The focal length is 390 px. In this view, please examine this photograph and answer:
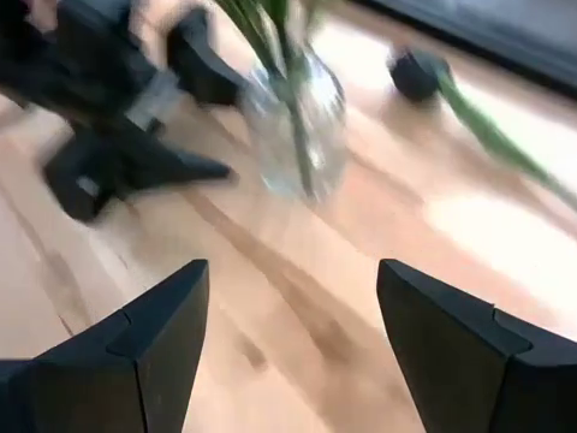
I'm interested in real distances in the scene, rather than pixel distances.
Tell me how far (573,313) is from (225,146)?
10.03 inches

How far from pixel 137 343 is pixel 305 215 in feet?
0.719

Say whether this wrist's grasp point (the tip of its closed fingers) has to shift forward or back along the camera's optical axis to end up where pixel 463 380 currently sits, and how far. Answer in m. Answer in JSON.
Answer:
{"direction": "back", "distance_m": 0.036}

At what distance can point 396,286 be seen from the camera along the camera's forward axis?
9.9 centimetres

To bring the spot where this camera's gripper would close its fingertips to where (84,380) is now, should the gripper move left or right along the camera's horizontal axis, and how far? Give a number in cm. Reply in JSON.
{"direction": "left", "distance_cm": 2.7}

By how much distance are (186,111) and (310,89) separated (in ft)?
0.539

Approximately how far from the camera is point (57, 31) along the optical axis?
0.225 m

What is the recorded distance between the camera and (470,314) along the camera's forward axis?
7.6 cm

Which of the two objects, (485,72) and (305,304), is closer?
(305,304)

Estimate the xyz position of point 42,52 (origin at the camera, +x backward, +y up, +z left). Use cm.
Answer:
(-24.7, 10.9, 16.4)

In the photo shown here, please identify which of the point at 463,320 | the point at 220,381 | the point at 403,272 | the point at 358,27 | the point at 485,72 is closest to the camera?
the point at 463,320

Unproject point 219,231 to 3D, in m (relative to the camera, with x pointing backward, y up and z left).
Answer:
(-0.278, -0.011, 0.050)

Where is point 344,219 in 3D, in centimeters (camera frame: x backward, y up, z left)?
(-27.2, -0.2, -3.8)

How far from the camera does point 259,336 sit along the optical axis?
241 millimetres

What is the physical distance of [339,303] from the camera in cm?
24.5

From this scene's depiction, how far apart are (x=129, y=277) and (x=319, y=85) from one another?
0.181m

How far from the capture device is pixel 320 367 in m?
0.229

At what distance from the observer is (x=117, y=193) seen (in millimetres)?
254

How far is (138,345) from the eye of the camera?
0.060 meters

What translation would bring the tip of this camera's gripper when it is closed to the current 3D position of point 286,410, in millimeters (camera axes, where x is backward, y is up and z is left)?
(-110, -92, 5)

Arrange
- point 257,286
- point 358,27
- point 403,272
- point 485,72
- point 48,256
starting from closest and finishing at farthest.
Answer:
point 403,272 → point 257,286 → point 48,256 → point 485,72 → point 358,27

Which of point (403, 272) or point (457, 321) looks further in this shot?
point (403, 272)

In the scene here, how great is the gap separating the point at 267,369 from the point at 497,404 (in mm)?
182

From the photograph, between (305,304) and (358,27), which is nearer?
(305,304)

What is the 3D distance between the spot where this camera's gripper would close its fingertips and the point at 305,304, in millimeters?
142

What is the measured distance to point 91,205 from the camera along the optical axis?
0.238 meters

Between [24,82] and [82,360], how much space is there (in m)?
0.284
